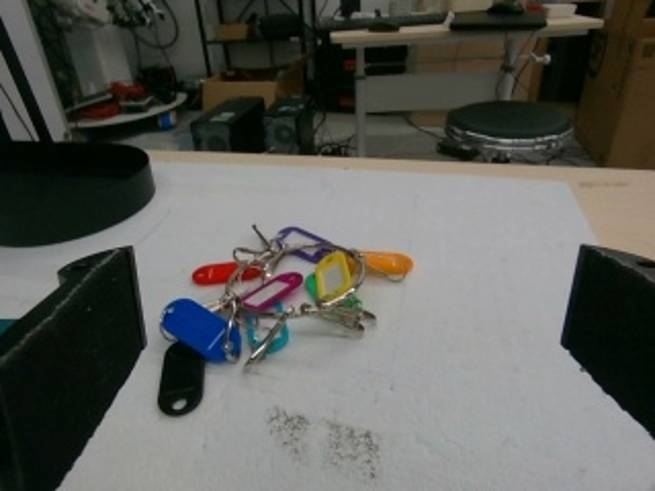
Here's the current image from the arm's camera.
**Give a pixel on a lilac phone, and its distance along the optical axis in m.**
I can't spot any lilac phone.

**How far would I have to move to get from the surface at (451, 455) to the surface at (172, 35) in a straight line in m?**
3.545 m

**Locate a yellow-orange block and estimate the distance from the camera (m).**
I can't spot any yellow-orange block.

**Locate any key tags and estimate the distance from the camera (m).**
(277, 293), 0.267 m

